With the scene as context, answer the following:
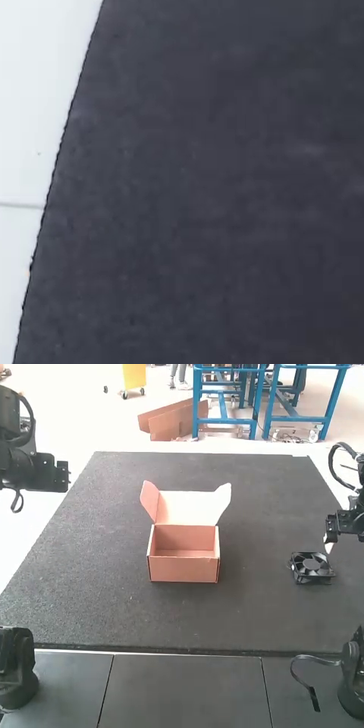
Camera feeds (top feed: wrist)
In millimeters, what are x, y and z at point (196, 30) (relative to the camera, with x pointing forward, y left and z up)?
(493, -11, 124)

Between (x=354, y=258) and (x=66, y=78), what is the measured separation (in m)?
0.278

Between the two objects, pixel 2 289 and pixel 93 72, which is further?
pixel 93 72

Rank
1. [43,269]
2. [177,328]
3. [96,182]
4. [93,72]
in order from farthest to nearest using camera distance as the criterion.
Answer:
1. [93,72]
2. [96,182]
3. [43,269]
4. [177,328]

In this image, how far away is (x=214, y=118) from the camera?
0.448 m

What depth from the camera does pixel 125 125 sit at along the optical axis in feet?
1.493

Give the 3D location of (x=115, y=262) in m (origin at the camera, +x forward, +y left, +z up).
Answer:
(0.403, 0.044, -0.053)

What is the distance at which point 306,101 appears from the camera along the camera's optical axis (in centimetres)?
44.5

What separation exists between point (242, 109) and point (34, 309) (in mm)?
207

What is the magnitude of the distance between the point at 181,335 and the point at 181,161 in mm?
126

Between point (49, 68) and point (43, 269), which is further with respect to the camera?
point (49, 68)

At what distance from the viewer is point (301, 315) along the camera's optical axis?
37.0 centimetres

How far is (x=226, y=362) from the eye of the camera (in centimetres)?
36.2

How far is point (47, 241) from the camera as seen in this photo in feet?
1.369

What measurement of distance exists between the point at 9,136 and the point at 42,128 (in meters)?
0.030

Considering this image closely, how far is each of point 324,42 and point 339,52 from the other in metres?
0.015

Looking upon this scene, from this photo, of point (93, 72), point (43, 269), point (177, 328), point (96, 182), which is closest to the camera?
point (177, 328)

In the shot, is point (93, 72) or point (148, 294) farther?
point (93, 72)

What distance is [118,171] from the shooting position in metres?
0.436

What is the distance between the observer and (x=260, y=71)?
1.520 feet

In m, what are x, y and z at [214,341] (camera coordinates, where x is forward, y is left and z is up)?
(0.370, -0.019, -0.098)

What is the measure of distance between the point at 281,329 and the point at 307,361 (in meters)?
0.026

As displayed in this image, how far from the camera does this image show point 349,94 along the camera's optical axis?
0.444 m
